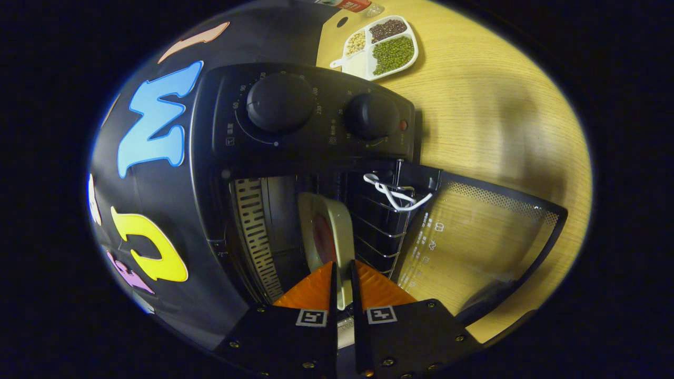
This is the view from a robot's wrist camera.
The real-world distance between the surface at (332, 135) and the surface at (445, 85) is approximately 12.9 centimetres.
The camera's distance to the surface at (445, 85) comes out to 10.1 centimetres.
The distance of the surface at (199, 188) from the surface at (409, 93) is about 20.7 centimetres.
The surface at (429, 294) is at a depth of 14.7 centimetres.
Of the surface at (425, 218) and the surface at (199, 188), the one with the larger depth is the surface at (425, 218).
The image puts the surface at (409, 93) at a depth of 14.0 centimetres.
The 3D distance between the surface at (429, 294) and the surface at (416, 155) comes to 18.7 centimetres.
